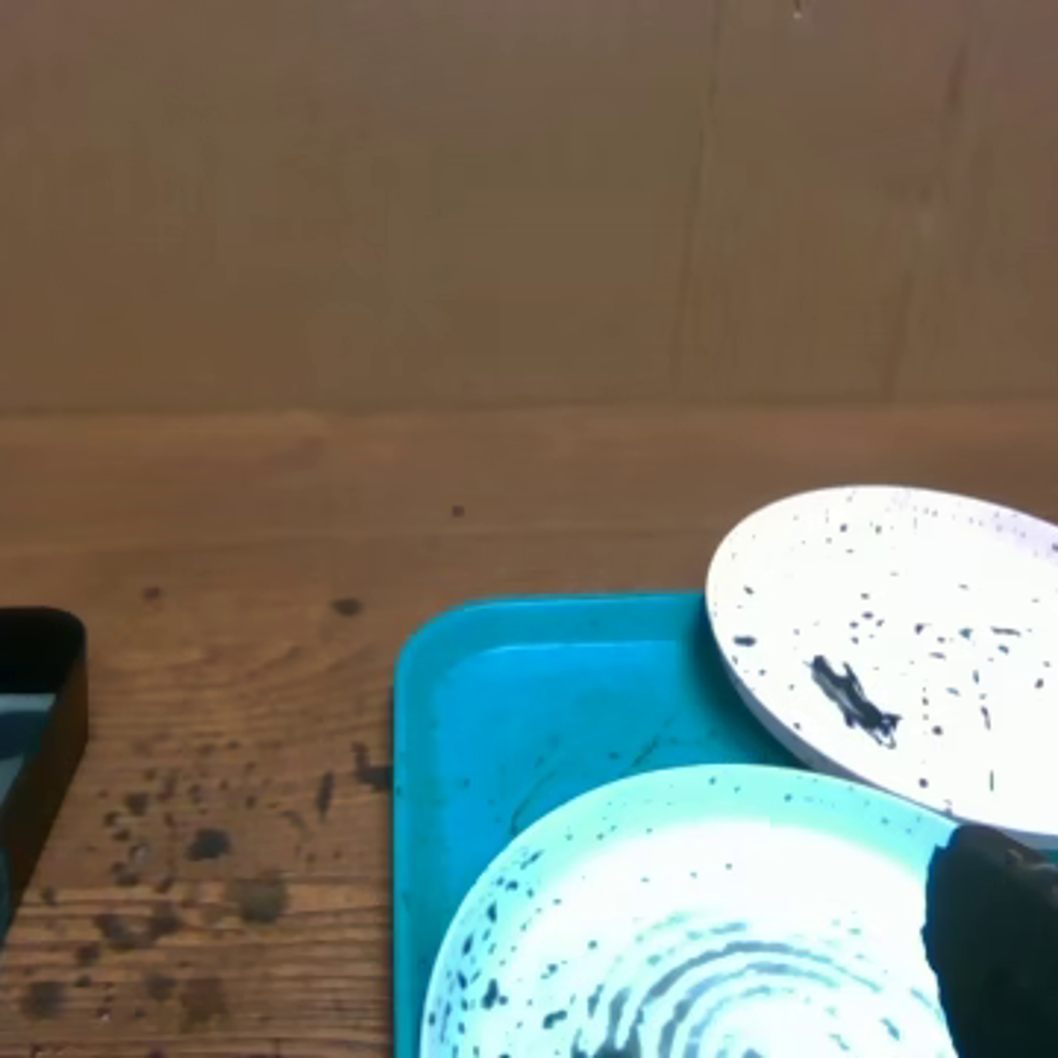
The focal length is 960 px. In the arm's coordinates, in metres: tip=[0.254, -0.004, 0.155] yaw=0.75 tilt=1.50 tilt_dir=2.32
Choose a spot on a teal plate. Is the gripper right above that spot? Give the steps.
Teal plate: at (700, 927)
Where the gripper would land: below the image
Error right in the image ~ 0.070 m
Error up in the image ~ 0.115 m
Image right, in the arm's axes = (cos(yaw), sin(yaw)) = (cos(0.75), sin(0.75)) = (0.732, 0.682)
Image up, in the arm's axes = (-sin(yaw), cos(yaw)) = (-0.682, 0.732)
Move = error right * image right + error up * image up = 0.070 * (0.732, 0.682) + 0.115 * (-0.682, 0.732) = (-0.027, 0.132) m
New position = tip + move = (0.254, -0.004) + (-0.027, 0.132) = (0.227, 0.128) m
Distance to move = sqrt((-0.027)**2 + 0.132**2) = 0.135 m
Lined up (within 0.02 m)? 0.135 >= 0.02, so no
